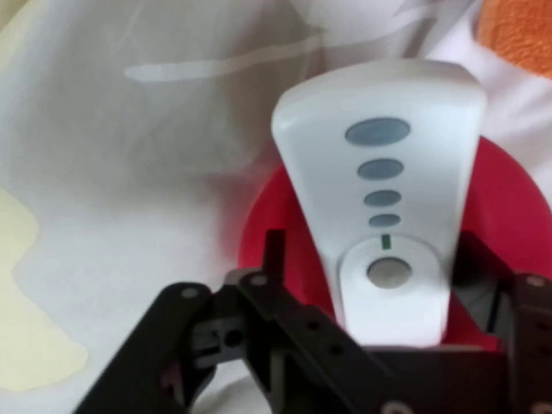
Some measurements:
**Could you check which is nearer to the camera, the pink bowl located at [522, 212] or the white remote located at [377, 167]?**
the white remote

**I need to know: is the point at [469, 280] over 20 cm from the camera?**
no

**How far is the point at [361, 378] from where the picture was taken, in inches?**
3.0 in

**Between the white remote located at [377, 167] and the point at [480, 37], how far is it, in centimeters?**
8.0 cm

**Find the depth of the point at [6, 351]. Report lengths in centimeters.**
20.6 cm

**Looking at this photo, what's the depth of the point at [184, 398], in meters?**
0.103 m

